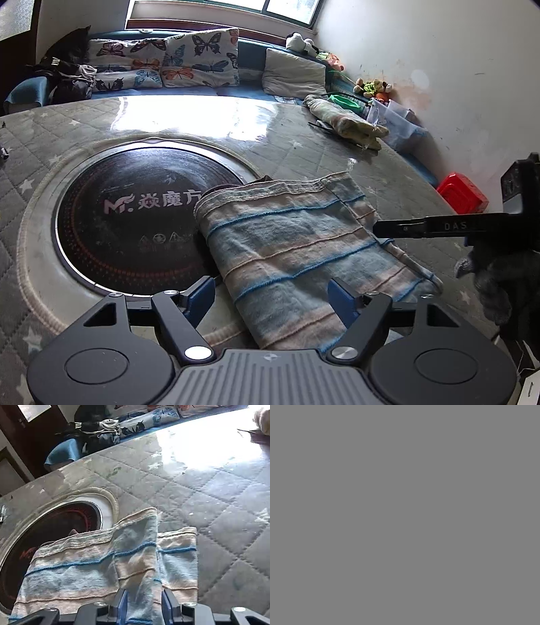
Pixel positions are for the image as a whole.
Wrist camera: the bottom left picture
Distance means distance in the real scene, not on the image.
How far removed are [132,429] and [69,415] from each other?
35.42 inches

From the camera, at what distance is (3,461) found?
101.91 inches

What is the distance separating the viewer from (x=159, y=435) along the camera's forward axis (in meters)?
0.51

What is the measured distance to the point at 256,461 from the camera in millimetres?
284

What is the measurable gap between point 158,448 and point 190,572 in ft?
1.04

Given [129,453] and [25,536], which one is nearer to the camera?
[25,536]

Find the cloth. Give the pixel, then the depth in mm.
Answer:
[137, 560], 171 mm

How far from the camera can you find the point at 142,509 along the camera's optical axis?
0.31 m

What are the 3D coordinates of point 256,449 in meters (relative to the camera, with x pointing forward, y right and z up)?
(0.305, 0.187, 0.107)

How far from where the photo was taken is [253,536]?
197mm

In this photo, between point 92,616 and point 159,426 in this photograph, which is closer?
point 92,616

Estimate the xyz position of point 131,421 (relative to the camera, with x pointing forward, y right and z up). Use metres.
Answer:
(1.676, -0.032, 0.743)

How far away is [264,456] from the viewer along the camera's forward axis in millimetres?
284

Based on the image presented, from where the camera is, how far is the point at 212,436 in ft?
1.29

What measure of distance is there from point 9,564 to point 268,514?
426 millimetres

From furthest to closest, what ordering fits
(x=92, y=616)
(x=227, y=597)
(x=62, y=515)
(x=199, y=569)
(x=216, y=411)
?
(x=216, y=411) > (x=62, y=515) > (x=199, y=569) > (x=227, y=597) > (x=92, y=616)

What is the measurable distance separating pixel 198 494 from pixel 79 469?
368 mm

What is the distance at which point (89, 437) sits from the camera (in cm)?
158.1
